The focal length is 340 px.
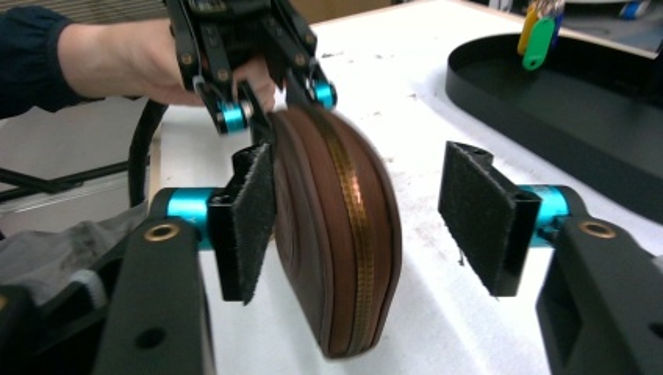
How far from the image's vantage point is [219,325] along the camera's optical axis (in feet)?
0.610

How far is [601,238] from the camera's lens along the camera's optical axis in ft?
0.230

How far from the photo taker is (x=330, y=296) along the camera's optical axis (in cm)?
11.6

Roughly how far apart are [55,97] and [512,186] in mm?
384

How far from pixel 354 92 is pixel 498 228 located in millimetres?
312

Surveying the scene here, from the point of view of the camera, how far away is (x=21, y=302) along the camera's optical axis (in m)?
0.054

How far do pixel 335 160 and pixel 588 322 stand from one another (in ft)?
0.266

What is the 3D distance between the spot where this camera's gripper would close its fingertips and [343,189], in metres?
0.009

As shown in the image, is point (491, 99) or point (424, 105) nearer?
point (491, 99)

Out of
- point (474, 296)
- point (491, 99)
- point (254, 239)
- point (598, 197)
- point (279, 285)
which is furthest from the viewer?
point (491, 99)

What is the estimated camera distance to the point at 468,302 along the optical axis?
17.9cm

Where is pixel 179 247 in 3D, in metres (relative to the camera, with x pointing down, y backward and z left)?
(0.012, -0.066, 0.030)

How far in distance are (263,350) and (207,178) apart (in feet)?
0.529

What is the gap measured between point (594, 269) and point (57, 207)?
1.848m

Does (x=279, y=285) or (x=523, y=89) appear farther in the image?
(x=523, y=89)

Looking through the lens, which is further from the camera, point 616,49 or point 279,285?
point 616,49

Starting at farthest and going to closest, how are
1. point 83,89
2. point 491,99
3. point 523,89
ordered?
point 523,89 > point 83,89 > point 491,99

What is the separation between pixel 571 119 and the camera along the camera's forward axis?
0.294 meters

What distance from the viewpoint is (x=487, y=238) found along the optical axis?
90mm

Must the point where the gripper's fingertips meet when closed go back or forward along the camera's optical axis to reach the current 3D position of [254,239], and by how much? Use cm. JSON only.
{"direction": "back", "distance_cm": 2.4}

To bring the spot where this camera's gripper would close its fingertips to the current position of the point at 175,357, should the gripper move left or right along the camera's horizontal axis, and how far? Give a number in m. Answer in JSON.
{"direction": "left", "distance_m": 0.029}

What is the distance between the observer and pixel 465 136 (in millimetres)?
292

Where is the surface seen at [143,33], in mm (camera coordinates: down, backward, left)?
(-116, -251, 140)

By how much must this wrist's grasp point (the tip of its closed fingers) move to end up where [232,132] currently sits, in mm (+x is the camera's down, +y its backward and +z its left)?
(-38, -64, 60)

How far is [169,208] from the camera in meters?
0.081

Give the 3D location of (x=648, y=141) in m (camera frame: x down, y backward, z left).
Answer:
(-0.036, -0.260, -0.245)

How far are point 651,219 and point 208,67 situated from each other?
278mm
